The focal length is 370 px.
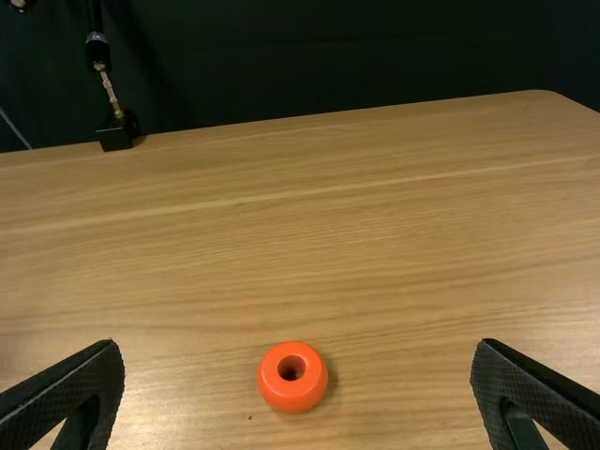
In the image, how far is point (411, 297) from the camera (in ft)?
0.93

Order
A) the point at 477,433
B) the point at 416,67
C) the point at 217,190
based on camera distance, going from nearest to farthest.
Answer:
the point at 477,433 < the point at 217,190 < the point at 416,67

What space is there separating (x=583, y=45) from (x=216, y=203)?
2.221 ft

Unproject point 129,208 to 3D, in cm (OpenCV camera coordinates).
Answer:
(-19.2, -2.1, 42.4)

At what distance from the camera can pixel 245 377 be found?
9.56 inches

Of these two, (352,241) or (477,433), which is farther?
(352,241)

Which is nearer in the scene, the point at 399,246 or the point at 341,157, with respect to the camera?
the point at 399,246

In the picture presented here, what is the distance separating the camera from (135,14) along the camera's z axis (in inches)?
23.26

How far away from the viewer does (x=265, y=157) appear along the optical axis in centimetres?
49.2

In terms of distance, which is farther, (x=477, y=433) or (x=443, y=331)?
(x=443, y=331)

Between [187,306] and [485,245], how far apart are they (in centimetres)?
26.2

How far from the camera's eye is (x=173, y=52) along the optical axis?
2.051 ft

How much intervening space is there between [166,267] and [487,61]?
0.63 metres

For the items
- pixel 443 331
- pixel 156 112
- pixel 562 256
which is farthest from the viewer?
pixel 156 112

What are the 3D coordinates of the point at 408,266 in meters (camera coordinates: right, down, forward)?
(0.097, 0.034, 0.309)

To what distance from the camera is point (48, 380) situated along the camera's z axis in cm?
7.0

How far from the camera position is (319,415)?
21.9 cm

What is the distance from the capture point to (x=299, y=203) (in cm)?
39.8

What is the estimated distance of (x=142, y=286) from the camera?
1.051 ft

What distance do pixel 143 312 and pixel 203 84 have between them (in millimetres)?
489

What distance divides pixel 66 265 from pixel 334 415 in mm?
292

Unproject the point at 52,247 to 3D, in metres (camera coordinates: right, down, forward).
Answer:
(-0.253, 0.023, 0.378)

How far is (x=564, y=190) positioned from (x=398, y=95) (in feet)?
1.21
